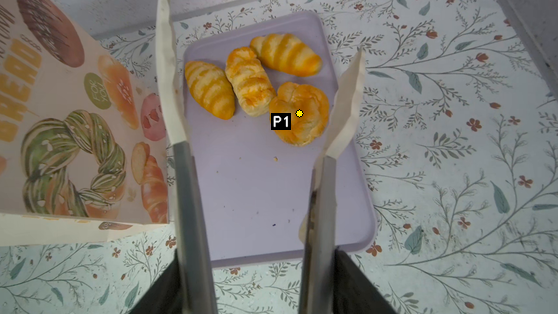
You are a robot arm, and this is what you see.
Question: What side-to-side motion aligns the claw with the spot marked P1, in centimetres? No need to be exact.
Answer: Right by 5 cm

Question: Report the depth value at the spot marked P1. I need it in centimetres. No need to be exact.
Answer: 30 cm

